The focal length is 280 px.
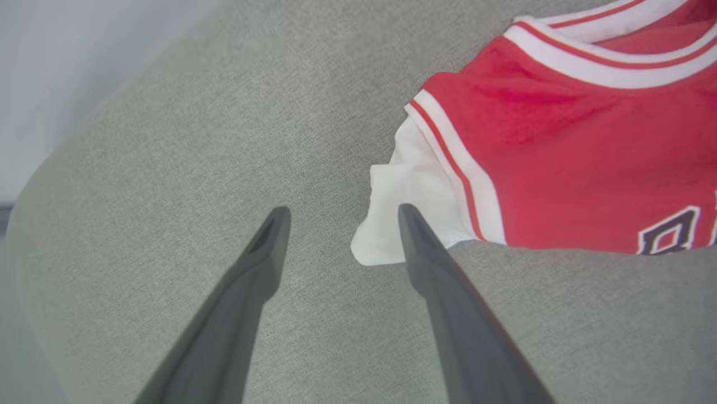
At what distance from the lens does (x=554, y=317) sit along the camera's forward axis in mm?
174

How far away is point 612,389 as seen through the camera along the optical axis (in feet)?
0.58

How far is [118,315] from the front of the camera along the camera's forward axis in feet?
0.70

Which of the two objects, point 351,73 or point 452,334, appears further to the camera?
point 351,73

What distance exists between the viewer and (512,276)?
0.576 ft

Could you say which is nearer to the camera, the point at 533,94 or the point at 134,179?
the point at 533,94

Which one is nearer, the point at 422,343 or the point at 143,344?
the point at 422,343

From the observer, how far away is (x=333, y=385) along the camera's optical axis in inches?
7.46

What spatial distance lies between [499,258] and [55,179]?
0.37 metres

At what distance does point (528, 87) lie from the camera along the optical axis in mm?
154

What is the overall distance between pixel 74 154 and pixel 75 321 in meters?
0.15

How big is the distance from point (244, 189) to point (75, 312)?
0.20 m

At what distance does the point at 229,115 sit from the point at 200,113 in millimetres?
25

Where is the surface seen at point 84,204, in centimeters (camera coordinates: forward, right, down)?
(22.3, -23.3, 1.0)

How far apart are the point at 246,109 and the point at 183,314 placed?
0.16 meters

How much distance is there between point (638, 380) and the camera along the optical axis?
6.89 inches

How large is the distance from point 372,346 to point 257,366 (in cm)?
8.6

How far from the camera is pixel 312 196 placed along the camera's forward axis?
0.19 meters

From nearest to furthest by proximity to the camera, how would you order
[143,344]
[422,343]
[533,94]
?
[533,94]
[422,343]
[143,344]

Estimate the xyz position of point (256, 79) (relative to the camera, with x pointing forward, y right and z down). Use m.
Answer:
(0.203, -0.075, -0.085)

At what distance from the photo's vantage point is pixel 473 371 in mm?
56

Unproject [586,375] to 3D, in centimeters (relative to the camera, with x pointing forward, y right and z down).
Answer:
(17.6, 15.6, 12.5)

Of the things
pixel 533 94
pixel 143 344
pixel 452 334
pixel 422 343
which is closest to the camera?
pixel 452 334
